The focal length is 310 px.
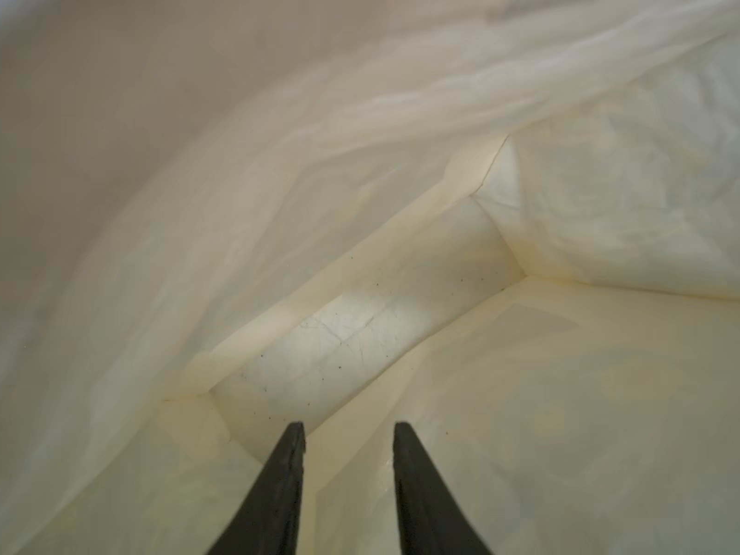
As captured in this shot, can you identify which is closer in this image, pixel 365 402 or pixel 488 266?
pixel 365 402

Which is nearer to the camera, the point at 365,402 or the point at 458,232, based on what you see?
the point at 365,402

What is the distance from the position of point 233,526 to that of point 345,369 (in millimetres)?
265

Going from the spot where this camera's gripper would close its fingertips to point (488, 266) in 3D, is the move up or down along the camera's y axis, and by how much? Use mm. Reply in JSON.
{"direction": "up", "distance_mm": 58}

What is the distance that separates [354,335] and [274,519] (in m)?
0.266

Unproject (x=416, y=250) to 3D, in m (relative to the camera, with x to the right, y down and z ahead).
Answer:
(0.047, -0.027, 0.328)

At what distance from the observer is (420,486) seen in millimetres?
73

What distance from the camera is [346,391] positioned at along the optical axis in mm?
316

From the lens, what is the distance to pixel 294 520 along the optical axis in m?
0.084

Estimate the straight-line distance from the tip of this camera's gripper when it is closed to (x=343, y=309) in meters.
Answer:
0.236

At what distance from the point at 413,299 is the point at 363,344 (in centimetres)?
6.9

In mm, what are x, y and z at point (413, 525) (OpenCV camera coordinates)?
(10, 53, 75)

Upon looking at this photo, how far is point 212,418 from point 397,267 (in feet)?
0.745

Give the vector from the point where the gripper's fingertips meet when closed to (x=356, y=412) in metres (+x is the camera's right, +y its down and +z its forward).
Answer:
(-0.007, 0.070, 0.198)

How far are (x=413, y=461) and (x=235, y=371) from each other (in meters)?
0.269

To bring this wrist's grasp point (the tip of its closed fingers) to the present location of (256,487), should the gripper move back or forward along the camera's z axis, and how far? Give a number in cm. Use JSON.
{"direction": "back", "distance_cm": 2.8}

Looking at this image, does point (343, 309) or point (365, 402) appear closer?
point (365, 402)

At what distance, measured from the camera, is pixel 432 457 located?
20.3 cm

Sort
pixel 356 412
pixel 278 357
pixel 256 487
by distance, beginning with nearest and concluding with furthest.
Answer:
pixel 256 487, pixel 356 412, pixel 278 357

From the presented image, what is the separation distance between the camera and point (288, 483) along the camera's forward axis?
0.074 m

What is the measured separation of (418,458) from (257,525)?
41 mm

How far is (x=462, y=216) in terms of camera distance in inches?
12.48

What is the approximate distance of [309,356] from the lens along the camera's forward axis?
32.5cm

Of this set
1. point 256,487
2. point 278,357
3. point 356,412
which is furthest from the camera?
point 278,357

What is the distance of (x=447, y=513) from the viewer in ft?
0.218

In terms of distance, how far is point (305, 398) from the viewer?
31.6 centimetres

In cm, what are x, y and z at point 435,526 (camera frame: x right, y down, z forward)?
(1.3, 4.5, 6.4)
